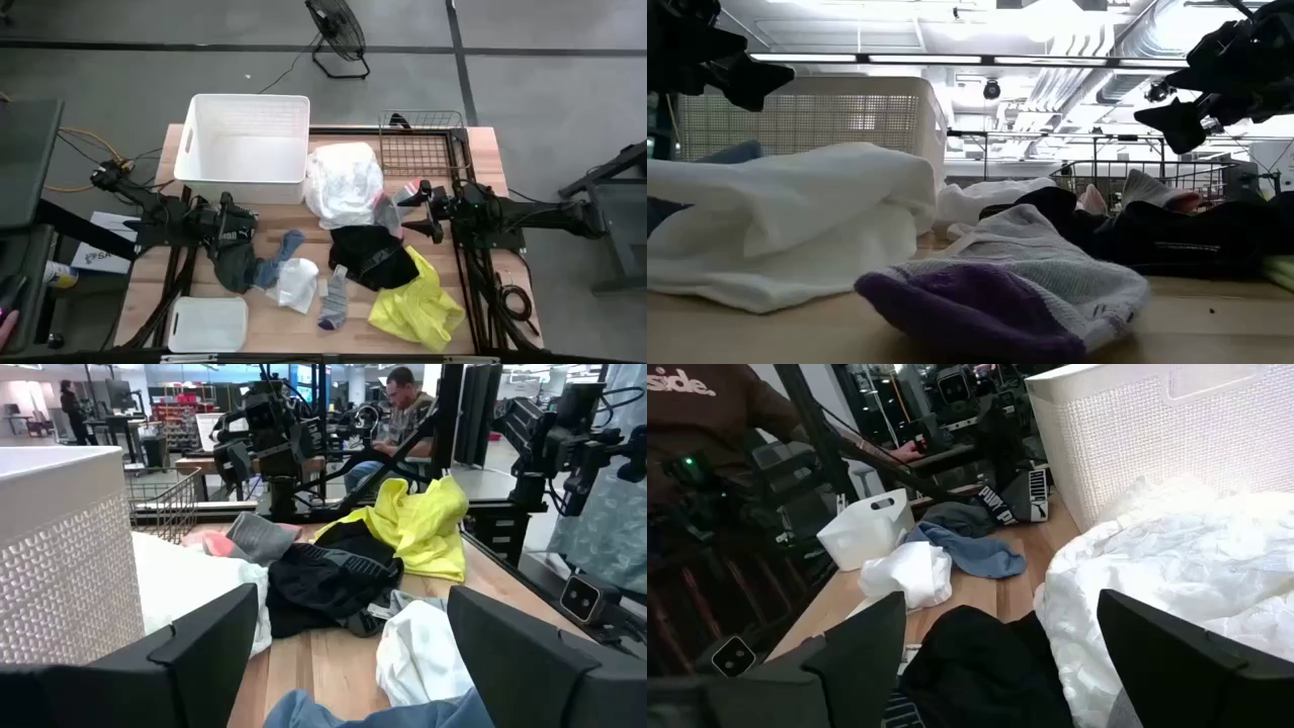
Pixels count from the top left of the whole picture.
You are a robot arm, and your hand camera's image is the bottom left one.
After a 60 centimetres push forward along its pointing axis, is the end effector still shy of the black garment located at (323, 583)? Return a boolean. False
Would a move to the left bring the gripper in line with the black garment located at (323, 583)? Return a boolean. True
